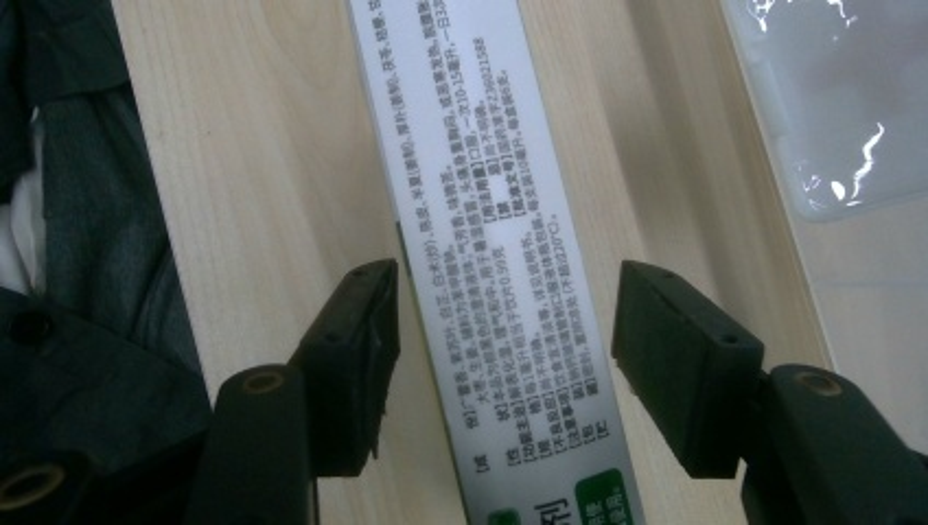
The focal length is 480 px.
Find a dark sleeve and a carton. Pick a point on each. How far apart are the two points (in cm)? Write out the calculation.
Dark sleeve: at (99, 272), depth: about 24.5 cm
Carton: at (471, 132), depth: about 7.5 cm
Offset across the image: about 19.2 cm
Depth offset = 24.5 - 7.5 = 17.0 cm
Total distance = sqrt(offset across the image^2 + depth offset^2) = sqrt(19.2^2 + 17.0^2) = 25.6 cm
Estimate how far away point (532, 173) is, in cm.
7.5
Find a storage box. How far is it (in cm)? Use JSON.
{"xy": [832, 108], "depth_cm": 11.5}
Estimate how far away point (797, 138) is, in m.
0.120
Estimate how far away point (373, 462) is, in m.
0.160
